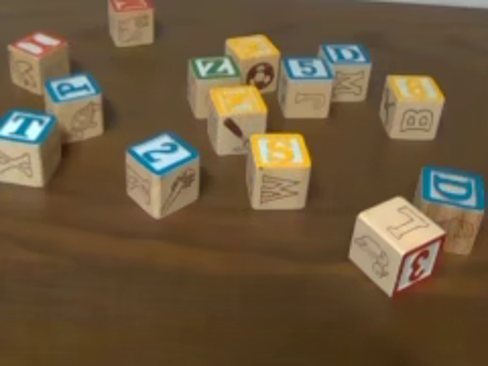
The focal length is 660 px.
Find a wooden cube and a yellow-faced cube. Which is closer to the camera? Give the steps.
Wooden cube: at (395, 251), depth ≈ 30.0 cm
Yellow-faced cube: at (413, 100), depth ≈ 40.5 cm
Depths: 30.0 < 40.5
Answer: wooden cube
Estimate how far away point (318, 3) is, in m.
0.603
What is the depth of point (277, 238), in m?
0.343
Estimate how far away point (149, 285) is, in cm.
31.3
